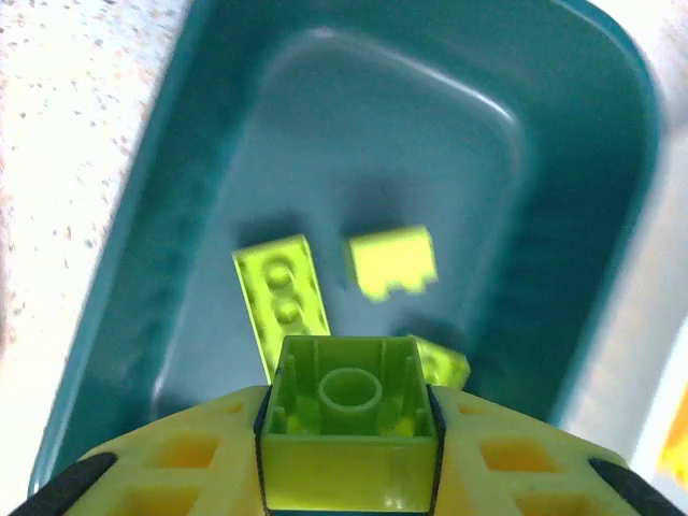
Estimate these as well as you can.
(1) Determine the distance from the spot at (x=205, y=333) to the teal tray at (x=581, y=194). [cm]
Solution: 17.2 centimetres
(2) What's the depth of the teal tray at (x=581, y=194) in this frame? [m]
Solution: 0.172 metres
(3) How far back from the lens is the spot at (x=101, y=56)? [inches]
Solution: 6.8 inches
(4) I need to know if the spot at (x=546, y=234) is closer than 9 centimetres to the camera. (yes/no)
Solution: no
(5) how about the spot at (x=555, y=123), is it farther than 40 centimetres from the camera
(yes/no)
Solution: no
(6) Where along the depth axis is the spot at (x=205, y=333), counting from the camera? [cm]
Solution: 18.9 centimetres
